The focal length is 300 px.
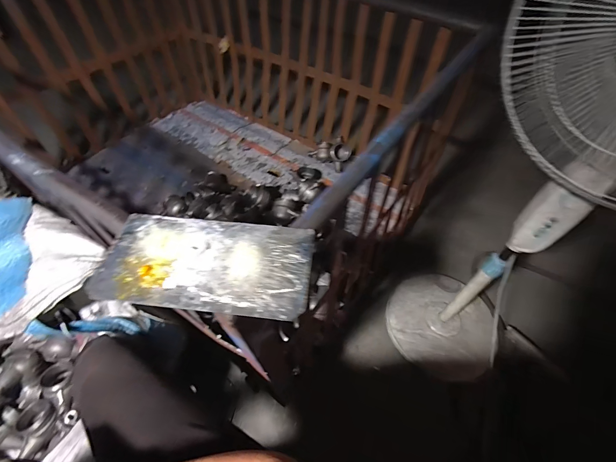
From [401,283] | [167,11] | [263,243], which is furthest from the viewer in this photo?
[167,11]

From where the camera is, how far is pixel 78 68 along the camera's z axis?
121.7 cm

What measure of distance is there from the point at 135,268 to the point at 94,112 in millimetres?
1472

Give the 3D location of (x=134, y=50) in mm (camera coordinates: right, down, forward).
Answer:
(-775, -806, 1354)

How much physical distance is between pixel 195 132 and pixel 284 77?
0.505 m

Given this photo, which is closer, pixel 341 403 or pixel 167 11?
pixel 341 403

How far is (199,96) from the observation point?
5.608ft

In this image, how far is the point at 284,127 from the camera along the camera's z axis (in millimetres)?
1545

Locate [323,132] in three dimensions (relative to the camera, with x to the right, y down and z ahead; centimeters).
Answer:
(7.1, -45.7, 141.0)

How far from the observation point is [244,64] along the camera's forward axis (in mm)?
1405

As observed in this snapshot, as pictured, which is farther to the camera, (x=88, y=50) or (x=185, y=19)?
(x=185, y=19)

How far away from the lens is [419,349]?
1014mm

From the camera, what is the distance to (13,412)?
73.6 centimetres

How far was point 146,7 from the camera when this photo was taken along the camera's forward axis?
4.148 feet

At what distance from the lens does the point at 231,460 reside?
29.5 centimetres

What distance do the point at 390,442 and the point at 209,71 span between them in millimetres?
1822

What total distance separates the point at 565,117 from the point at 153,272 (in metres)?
0.532

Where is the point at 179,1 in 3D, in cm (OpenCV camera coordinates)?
(-55.2, -98.9, 130.5)

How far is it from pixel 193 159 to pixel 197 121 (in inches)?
12.44

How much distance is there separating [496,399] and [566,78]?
3.194 ft

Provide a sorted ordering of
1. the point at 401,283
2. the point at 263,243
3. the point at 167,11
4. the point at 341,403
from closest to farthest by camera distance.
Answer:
the point at 263,243, the point at 341,403, the point at 401,283, the point at 167,11

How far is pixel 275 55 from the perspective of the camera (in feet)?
4.332

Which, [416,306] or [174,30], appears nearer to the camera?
[416,306]
